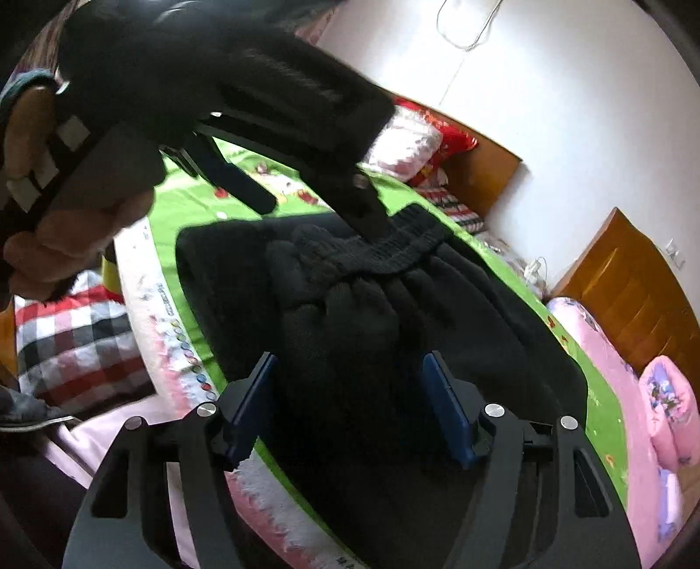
Any ribbed waistband in view?
yes
